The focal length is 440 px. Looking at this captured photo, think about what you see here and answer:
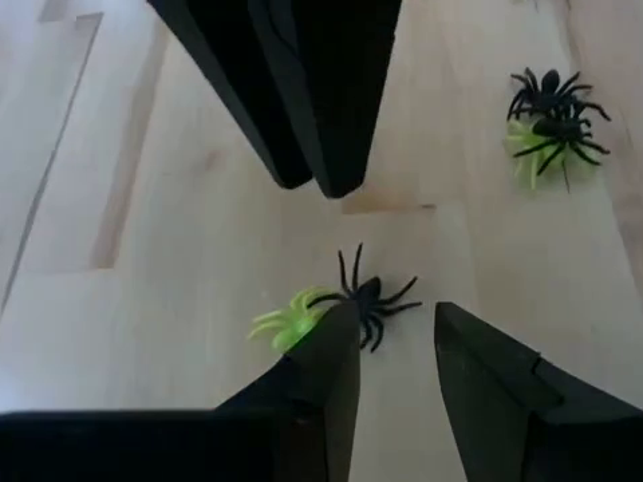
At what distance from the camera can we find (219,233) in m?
0.16

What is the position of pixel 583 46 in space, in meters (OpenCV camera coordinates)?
(0.102, -0.076, 0.159)

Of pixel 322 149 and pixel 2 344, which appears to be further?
pixel 2 344

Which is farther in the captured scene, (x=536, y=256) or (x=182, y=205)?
(x=182, y=205)

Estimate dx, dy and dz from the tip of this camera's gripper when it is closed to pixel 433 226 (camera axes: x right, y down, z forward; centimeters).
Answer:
(1.8, -2.5, 3.5)

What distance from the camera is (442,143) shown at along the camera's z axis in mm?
156

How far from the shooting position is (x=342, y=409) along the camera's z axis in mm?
70

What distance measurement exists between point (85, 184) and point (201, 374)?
10.4 centimetres

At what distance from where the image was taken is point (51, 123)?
0.704 feet

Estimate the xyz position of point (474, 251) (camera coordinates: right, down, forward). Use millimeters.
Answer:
(50, 3, 136)

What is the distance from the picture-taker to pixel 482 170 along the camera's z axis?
14.8cm

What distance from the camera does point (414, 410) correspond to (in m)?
0.12

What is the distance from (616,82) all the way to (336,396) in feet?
0.52

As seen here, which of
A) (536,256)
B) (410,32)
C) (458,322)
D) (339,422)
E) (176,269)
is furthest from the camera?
(410,32)

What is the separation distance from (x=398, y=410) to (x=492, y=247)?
58 millimetres

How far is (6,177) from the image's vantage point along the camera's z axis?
206mm

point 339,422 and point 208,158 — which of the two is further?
point 208,158

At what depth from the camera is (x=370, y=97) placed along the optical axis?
9.6 cm

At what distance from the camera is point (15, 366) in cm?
16.1

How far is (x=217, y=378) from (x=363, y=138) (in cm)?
8.9

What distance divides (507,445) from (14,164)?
23.1 centimetres

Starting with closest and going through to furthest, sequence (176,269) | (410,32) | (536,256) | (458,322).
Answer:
(458,322) < (536,256) < (176,269) < (410,32)

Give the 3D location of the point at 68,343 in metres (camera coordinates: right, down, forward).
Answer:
(-0.089, 0.036, 0.160)

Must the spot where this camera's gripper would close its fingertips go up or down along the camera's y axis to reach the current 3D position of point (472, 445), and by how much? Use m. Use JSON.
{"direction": "down", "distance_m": 0.018}

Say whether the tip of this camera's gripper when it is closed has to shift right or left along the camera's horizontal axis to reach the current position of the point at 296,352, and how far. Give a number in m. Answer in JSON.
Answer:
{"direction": "left", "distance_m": 0.024}

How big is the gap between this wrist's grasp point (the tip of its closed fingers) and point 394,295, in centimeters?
2.8

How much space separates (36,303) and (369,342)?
0.13 m
